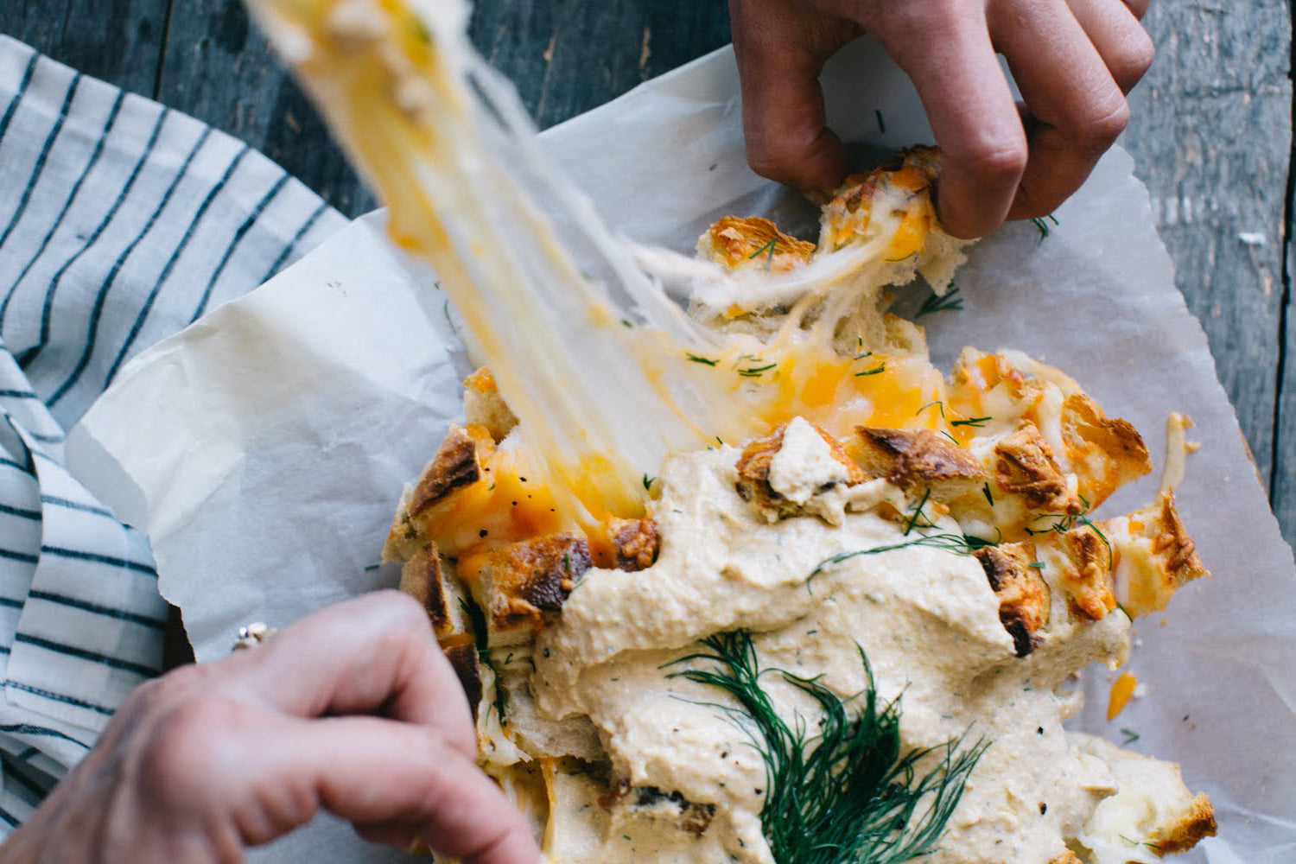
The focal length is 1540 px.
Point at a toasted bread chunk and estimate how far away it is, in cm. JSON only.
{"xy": [437, 486], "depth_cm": 33.2}
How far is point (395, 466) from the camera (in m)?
0.38
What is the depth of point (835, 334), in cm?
37.2
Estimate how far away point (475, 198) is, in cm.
29.1
